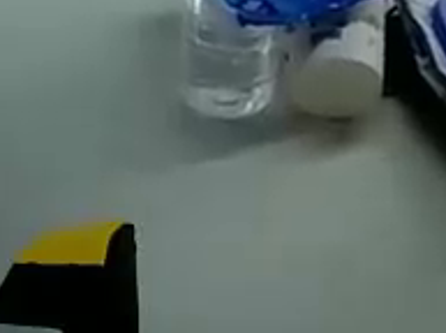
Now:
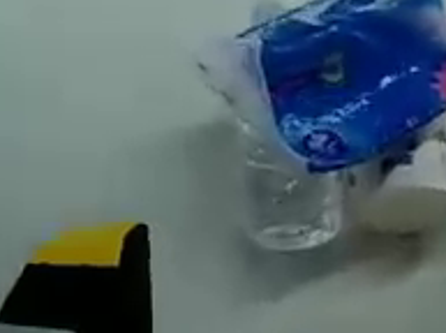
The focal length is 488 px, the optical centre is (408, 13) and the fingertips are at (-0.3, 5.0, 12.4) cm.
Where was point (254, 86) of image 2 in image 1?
out of view
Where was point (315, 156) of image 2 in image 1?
[246, 12]
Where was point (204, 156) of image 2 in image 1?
[155, 38]
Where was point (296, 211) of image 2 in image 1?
[232, 77]
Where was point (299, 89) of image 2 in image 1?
out of view
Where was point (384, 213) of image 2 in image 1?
[316, 92]
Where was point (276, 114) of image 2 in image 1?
out of view
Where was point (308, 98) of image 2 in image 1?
out of view
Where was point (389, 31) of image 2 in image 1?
out of view
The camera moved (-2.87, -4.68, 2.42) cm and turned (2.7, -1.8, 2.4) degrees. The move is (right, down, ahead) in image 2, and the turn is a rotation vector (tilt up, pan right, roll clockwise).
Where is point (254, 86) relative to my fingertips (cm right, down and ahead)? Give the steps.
In image 1: out of view, so can't triangulate
Depth ≈ 19.7 cm
Right of the camera ≈ -6.5 cm
Down from the camera ≈ 3.1 cm
From the fingertips = (right, down, depth) - fingertips = (-6.5, 3.1, 19.7) - (-0.3, 5.0, 12.4) = (-6.2, -1.9, 7.3) cm
Would closing now pinch that exact spot? no
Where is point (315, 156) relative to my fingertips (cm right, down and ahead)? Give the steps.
In image 1: (246, 12)
Lens distortion: small
Without the rotation = (246, 12) rotated by (-2.7, 1.8, -2.4) degrees = (263, 41)
Disparity in y = 41 - 156 = -115 px
Pixels from centre = 41 - 13 = 28 px
Depth = (focal length × move down - pixels from centre × move ahead) / disparity = (488 × (-4.68) - 28 × 2.42) / (-115) = (-2283.84 - 67.76) / (-115) = -2351.6 / (-115) = 20.4 cm
Right of the camera ≈ -4.1 cm
Down from the camera ≈ 6.2 cm
From the fingertips = (right, down, depth) - fingertips = (-4.1, 6.2, 20.4) - (-0.3, 5.0, 12.4) = (-3.8, 1.2, 8.0) cm
Would closing now pinch that exact spot? no
